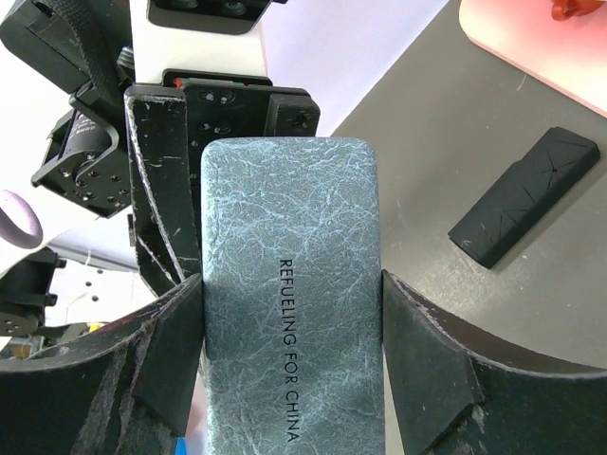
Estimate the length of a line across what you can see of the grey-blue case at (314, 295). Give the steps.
Physical size ~ 6.3 cm
Endpoints: (205, 297), (379, 295)
Apparent size = sqrt((379 - 205)**2 + (297 - 295)**2) = 174 px
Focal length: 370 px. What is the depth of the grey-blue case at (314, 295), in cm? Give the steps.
Depth = focal length * physical size / apparent size = 370 * 6.3 / 174 = 13.4 cm
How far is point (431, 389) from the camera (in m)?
0.091
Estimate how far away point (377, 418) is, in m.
0.138
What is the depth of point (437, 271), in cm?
46.4
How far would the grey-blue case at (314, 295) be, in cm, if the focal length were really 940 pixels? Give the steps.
Depth = focal length * physical size / apparent size = 940 * 6.3 / 174 = 34.0 cm
